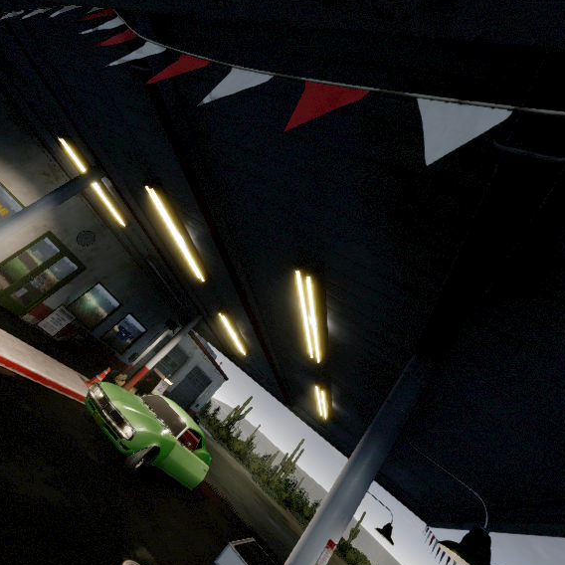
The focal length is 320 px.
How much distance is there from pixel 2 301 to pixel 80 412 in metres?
5.18

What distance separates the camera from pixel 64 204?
10.1m

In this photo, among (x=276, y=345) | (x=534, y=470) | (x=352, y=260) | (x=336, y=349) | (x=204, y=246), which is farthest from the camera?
(x=276, y=345)

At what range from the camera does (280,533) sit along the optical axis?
16.4m

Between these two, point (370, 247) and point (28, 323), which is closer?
point (370, 247)

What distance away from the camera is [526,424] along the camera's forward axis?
361 cm

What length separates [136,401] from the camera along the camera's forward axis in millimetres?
8349

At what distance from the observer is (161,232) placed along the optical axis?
8.24m

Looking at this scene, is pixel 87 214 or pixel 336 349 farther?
pixel 87 214

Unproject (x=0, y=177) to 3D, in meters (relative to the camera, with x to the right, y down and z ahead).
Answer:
(-7.66, -2.87, 8.60)

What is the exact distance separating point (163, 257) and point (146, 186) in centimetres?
362

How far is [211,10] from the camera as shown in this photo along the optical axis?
83.4 inches

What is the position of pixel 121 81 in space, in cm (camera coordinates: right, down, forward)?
(-214, -269, 418)

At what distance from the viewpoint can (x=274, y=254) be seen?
4.81 meters

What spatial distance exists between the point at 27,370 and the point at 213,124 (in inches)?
274

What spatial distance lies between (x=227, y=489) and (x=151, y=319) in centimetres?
850

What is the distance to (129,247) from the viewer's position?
1240 cm

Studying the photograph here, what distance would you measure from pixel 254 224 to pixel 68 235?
912 cm

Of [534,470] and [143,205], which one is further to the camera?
[143,205]

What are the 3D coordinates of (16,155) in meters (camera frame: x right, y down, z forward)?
(-7.27, -3.48, 8.63)

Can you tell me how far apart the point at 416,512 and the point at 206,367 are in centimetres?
1574

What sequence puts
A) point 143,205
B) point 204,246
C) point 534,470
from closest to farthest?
point 534,470 < point 204,246 < point 143,205

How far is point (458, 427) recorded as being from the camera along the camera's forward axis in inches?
189
